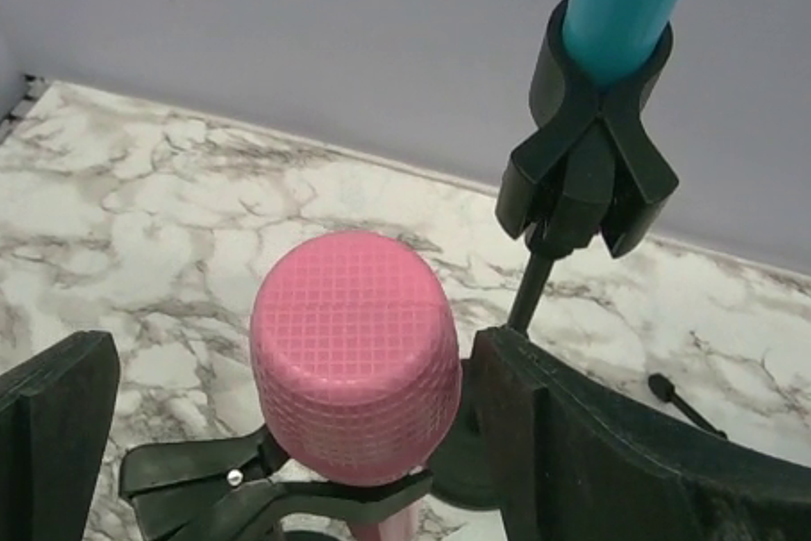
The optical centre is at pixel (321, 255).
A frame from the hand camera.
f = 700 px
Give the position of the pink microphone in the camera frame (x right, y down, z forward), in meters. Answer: [0.006, 0.015, 0.127]
